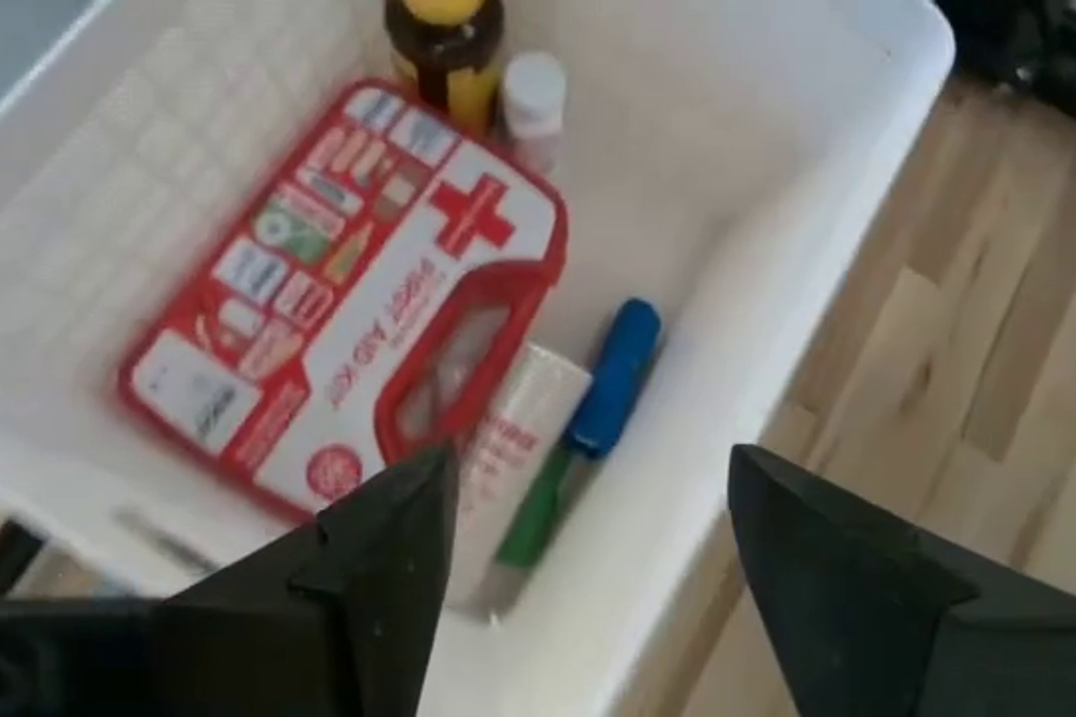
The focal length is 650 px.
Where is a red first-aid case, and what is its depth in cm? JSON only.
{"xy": [343, 299], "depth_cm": 35.3}
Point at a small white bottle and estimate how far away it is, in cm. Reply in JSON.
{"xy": [535, 90], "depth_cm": 39.1}
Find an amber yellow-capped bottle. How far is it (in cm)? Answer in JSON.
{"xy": [445, 36], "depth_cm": 36.0}
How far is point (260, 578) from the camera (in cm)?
6.1
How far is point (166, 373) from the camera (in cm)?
33.5
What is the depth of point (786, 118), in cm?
36.2
